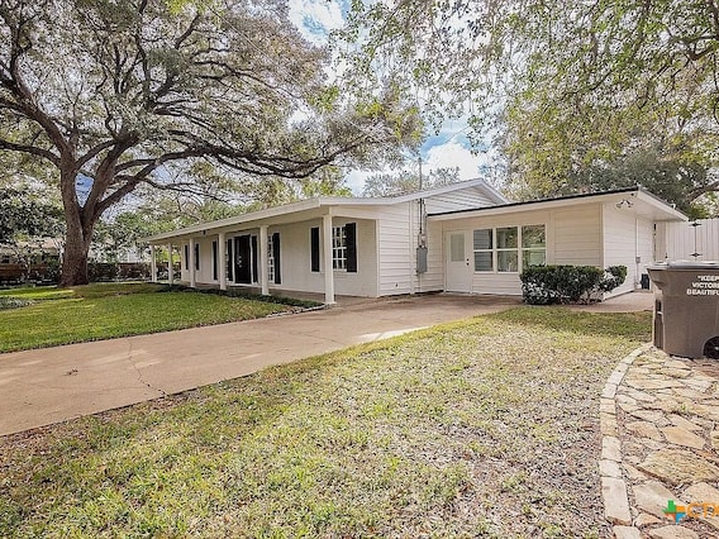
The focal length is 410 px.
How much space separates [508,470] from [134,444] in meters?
2.29

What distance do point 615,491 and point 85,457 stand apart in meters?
2.97

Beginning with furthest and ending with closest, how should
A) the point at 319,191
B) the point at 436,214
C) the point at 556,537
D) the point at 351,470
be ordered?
the point at 319,191 > the point at 436,214 > the point at 351,470 > the point at 556,537

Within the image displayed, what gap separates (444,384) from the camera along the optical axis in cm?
365

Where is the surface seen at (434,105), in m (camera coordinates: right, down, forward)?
(1.23, -2.65, 6.67)

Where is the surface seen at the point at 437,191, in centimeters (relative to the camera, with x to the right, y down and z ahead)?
(227, -226, 1196)

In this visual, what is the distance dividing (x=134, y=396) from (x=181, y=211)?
77.0 feet

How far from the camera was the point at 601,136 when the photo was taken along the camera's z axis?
722 centimetres

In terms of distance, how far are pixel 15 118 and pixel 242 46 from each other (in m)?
8.92

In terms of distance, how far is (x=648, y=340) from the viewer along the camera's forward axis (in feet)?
16.7

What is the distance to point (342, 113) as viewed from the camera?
525 inches

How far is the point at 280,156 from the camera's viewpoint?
47.5 ft

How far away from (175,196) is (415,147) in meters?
14.6

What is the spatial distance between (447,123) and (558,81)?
5.87 ft

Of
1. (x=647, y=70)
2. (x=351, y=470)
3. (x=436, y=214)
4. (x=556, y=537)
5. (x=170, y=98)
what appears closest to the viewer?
(x=556, y=537)

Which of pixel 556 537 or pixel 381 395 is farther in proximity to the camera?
pixel 381 395

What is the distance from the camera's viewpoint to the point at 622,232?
10133mm

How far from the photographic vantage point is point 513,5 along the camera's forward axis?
5.60m

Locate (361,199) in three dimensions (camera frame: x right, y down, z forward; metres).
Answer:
(0.06, -1.65, 9.74)

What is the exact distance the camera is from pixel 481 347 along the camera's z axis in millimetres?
4952

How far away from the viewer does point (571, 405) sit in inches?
122

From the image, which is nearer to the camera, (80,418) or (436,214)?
(80,418)

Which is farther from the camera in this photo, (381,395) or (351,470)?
(381,395)
